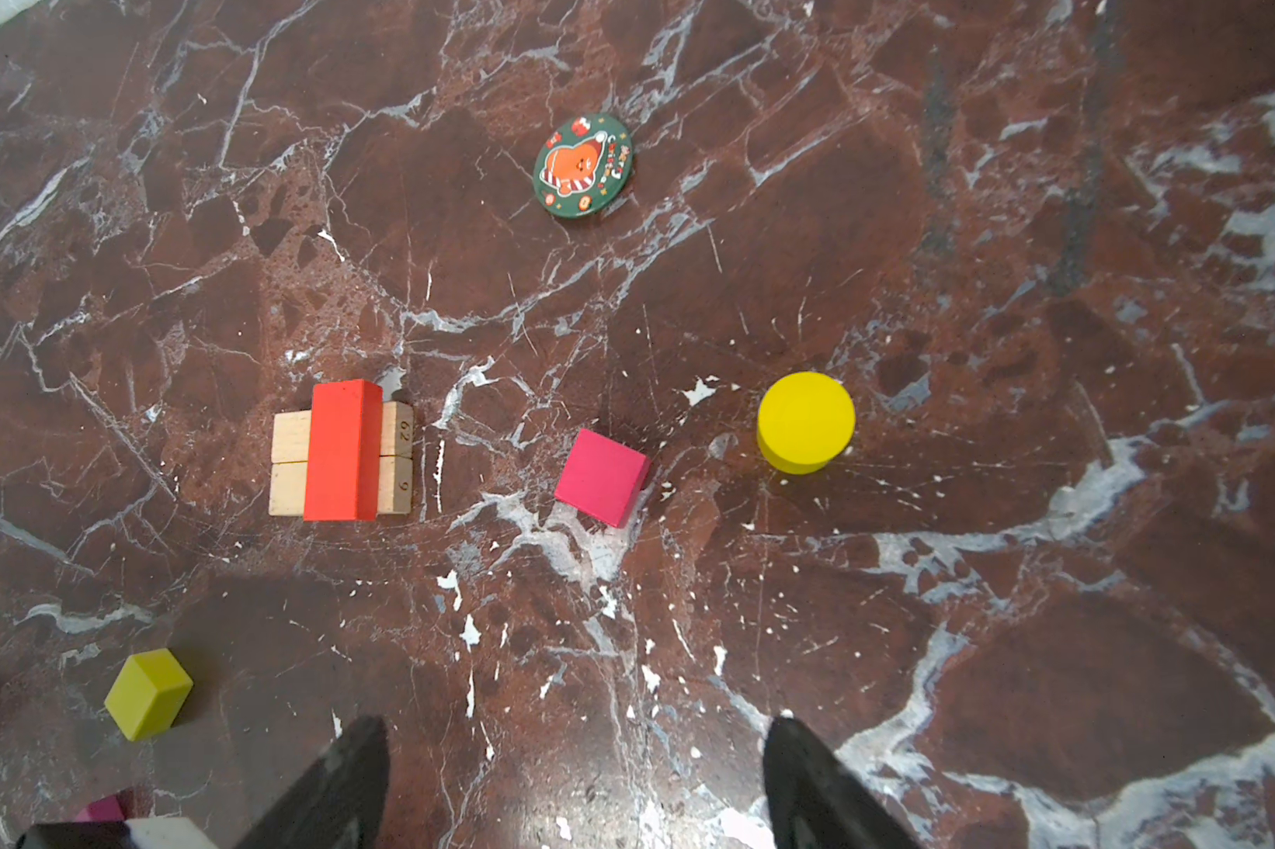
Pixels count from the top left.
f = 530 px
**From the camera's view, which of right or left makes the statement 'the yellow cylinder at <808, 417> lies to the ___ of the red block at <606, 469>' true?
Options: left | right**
right

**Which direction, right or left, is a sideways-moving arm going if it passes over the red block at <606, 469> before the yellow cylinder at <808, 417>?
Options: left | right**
right

